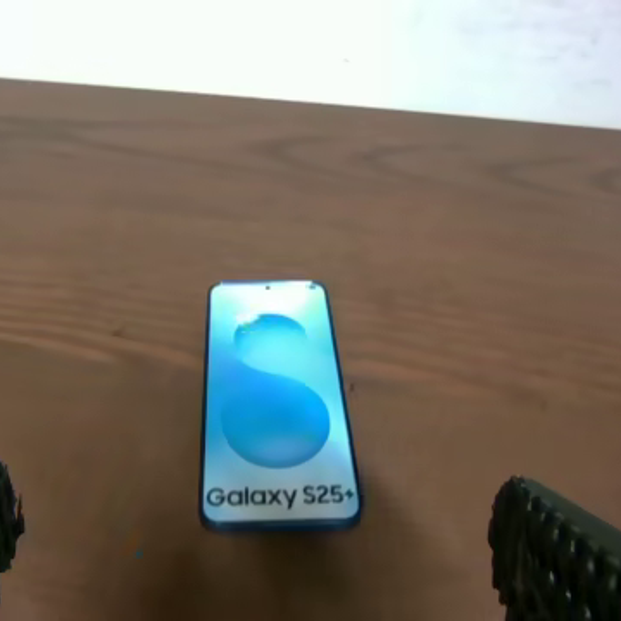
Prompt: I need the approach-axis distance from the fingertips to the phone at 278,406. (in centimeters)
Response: Roughly 16.8 cm.

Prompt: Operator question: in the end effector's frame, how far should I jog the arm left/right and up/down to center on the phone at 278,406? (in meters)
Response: It's 0.013 m right and 0.100 m down in the gripper's frame.

